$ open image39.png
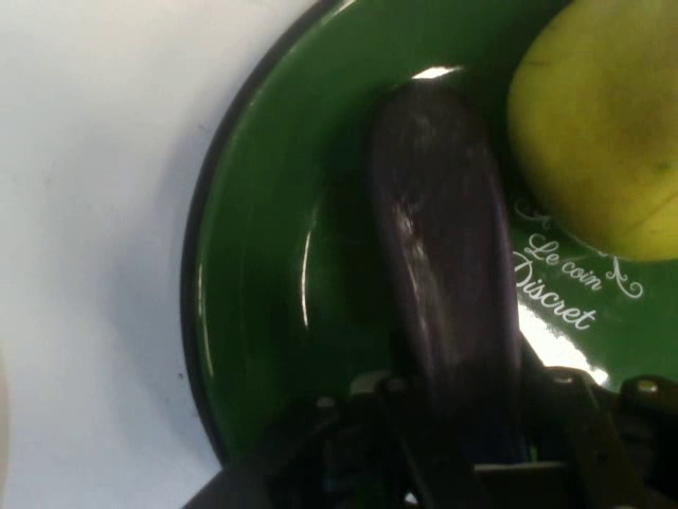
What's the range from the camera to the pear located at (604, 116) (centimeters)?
16.2 cm

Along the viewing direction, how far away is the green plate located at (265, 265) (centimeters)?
20.1 cm

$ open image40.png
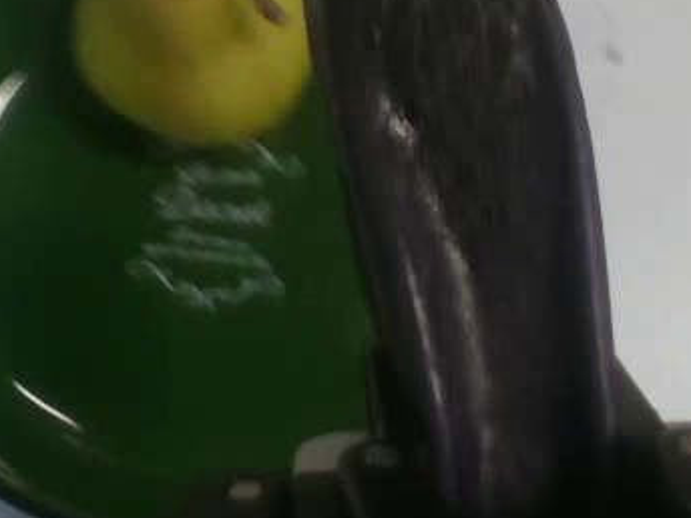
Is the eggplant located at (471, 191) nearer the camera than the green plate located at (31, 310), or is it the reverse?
the eggplant

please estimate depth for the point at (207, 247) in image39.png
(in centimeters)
18.9 cm

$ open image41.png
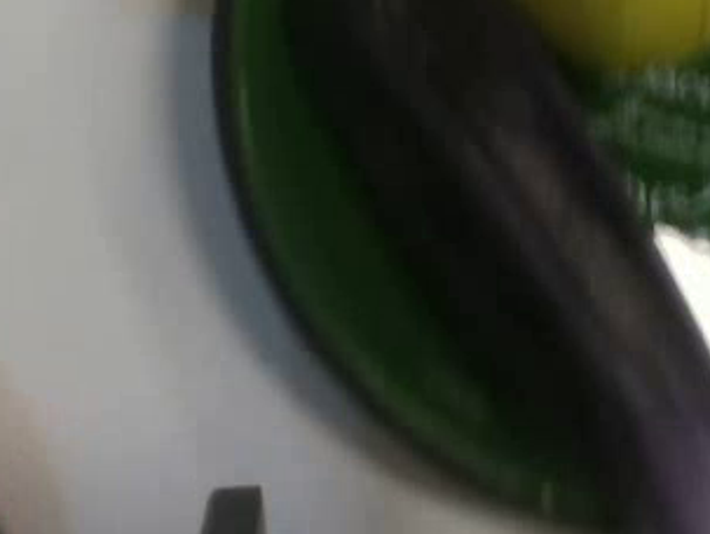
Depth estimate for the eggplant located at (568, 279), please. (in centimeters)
31.4 cm

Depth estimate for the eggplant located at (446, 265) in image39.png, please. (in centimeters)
15.5 cm

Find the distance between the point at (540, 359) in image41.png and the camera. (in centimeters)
32.2 cm

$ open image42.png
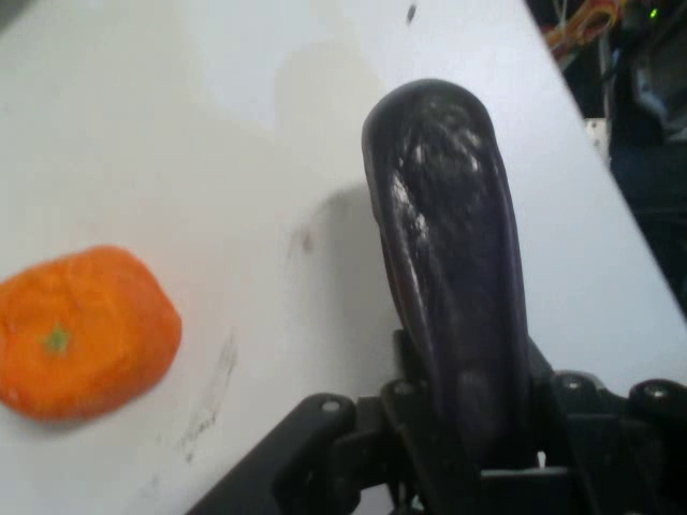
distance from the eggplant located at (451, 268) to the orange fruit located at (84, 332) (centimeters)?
11.9 cm

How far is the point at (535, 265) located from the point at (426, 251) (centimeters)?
12.3 cm

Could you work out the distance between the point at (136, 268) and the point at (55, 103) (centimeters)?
7.8 cm

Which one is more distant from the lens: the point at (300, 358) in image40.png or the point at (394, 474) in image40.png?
the point at (300, 358) in image40.png

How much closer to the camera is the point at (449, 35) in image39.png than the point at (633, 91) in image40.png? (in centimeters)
25.2 cm

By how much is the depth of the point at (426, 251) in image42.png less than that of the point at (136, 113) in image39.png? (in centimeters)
5.3 cm

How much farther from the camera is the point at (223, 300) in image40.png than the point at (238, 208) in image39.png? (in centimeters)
21.7 cm

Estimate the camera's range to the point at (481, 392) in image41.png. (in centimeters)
33.8 cm

